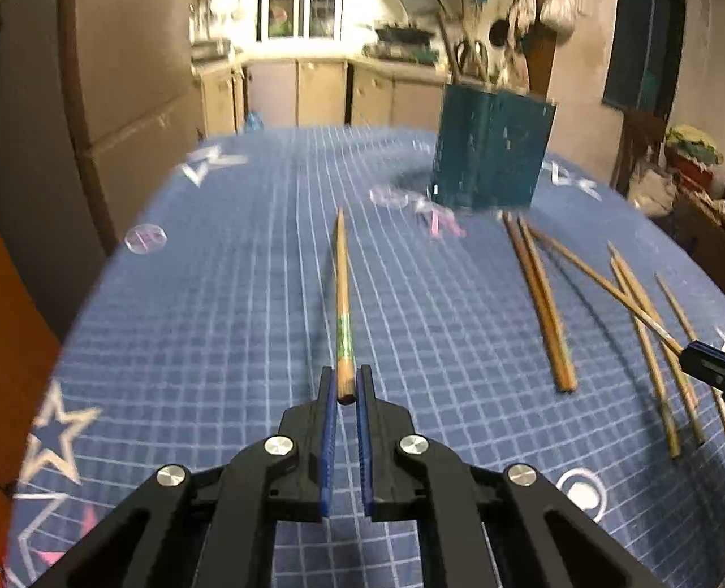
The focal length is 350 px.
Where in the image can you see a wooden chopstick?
[342,294]

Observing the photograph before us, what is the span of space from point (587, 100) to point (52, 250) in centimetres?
193.0

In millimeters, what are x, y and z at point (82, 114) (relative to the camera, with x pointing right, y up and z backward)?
(-464, 304, -378)

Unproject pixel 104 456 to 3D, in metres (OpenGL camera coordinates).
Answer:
(-0.135, -0.086, -0.130)

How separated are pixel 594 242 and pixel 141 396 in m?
0.457

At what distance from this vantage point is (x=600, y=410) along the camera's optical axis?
175 millimetres

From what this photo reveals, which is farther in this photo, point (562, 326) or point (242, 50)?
point (242, 50)

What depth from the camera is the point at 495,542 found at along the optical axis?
60 millimetres

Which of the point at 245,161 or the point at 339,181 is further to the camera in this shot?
the point at 245,161

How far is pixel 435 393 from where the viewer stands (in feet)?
0.606

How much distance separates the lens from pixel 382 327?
220 millimetres

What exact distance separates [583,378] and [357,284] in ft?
0.573

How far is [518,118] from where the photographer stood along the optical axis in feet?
0.981

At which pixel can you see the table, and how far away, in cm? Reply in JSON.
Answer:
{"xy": [209, 329], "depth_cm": 20.6}

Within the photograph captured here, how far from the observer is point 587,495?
13.3 centimetres

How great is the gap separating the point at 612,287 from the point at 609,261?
0.300 ft

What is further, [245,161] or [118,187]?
[118,187]

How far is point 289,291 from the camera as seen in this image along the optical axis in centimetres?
23.9

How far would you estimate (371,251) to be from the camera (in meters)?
0.284
